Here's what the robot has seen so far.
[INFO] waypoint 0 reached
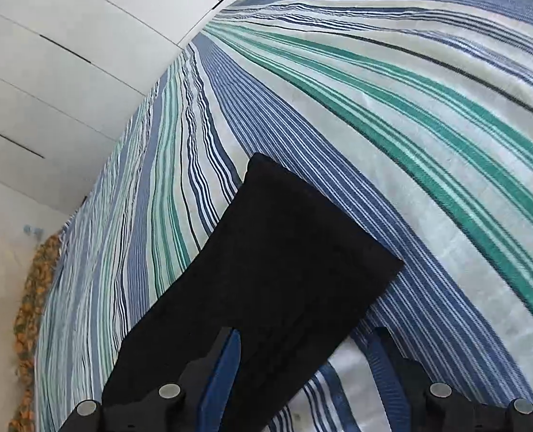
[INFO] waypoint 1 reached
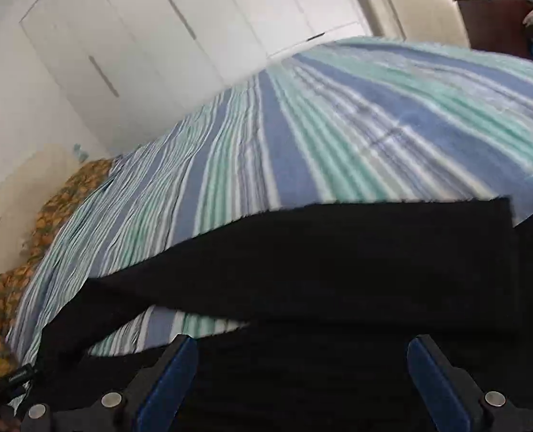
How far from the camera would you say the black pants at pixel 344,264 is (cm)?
23.5

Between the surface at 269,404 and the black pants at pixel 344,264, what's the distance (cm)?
12.8

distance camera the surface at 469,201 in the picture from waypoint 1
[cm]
21.1

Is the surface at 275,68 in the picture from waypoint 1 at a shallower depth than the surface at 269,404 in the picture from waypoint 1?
No.

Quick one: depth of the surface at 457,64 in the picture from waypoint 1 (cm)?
43.9

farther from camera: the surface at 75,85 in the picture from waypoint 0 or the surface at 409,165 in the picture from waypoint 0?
surface at 75,85 in the picture from waypoint 0

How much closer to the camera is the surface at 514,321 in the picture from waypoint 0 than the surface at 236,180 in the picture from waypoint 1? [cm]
44.7

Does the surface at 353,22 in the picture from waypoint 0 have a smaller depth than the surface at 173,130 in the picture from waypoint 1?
Yes.

